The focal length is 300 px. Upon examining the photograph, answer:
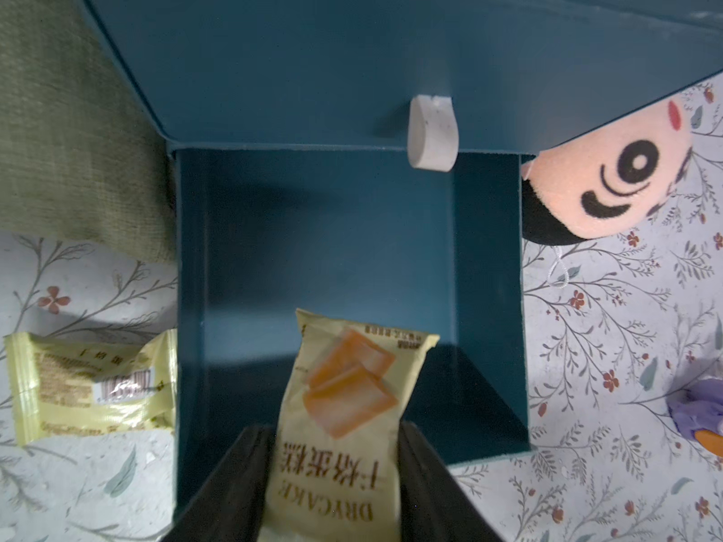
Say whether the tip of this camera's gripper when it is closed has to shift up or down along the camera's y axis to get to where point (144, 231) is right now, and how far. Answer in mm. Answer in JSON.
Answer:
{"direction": "up", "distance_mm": 65}

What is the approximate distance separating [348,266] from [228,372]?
0.095m

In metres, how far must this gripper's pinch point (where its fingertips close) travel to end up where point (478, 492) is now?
0.202

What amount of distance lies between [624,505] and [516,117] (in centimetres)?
35.4

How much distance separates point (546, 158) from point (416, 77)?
0.125 m

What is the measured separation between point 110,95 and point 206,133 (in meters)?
0.044

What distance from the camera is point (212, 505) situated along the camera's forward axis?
60 millimetres

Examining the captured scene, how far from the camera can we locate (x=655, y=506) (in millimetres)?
308

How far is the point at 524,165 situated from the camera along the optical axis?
0.604 ft

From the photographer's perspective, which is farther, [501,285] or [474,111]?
[501,285]

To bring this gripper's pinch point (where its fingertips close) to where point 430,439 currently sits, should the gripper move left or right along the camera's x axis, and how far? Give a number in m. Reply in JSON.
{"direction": "right", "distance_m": 0.047}

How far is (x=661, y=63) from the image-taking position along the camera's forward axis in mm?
99

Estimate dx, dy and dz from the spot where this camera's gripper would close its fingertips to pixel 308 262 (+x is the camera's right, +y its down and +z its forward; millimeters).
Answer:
(-27, -55, 96)

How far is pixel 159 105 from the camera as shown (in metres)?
0.087

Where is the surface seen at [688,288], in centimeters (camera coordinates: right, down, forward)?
(32.1, 1.6, 32.7)

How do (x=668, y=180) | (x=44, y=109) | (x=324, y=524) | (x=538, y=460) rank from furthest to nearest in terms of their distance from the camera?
1. (x=538, y=460)
2. (x=668, y=180)
3. (x=44, y=109)
4. (x=324, y=524)

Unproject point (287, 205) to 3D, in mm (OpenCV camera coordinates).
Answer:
(-48, -39, 188)

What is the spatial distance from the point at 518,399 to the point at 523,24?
6.77 inches

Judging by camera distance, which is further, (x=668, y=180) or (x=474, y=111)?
(x=668, y=180)

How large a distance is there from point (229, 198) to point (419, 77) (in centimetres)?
13.1

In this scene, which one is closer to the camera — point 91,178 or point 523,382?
point 91,178

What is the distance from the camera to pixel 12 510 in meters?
0.143

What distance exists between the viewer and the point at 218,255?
175 mm

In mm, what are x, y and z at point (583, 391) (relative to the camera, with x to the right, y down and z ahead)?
(190, 97, 278)

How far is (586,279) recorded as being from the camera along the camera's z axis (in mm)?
283

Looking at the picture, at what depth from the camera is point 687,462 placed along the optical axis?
1.073 feet

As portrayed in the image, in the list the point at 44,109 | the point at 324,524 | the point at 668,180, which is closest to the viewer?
the point at 324,524
